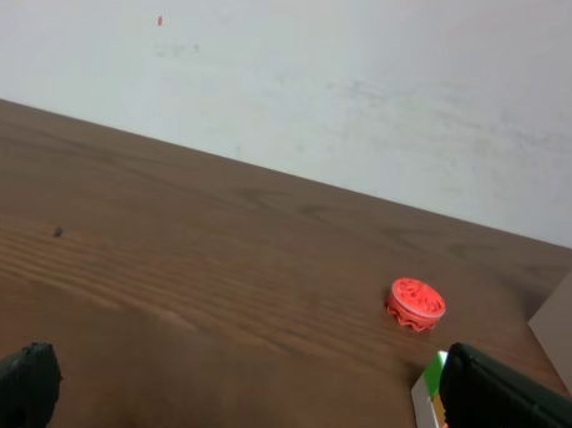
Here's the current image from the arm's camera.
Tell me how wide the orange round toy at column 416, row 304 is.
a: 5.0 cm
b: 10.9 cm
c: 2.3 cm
a
